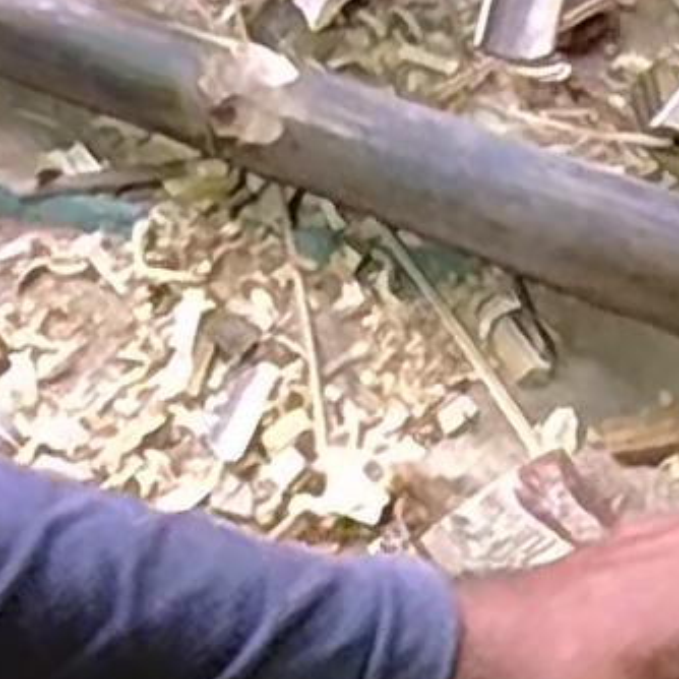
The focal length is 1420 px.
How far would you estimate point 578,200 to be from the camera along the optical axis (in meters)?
0.57

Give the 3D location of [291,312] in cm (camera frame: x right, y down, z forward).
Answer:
(-2.1, -1.3, 62.9)

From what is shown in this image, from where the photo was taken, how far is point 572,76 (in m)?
0.66

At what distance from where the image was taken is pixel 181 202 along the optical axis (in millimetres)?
644

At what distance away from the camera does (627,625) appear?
14.72 inches

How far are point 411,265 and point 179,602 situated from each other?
1.024ft

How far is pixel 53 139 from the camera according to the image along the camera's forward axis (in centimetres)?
66.0

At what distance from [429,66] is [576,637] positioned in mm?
368

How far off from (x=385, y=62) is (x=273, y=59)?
0.281ft

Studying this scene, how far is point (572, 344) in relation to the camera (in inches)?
24.42

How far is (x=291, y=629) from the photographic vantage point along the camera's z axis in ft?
1.17

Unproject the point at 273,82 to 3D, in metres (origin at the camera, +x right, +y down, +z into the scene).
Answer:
(-0.029, -0.111, 0.606)

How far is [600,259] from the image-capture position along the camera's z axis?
1.896ft

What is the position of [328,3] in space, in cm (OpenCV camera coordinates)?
(-0.6, -16.5, 68.2)

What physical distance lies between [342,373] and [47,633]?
290 millimetres

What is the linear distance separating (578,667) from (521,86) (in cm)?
35.9

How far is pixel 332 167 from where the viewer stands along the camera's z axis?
609mm
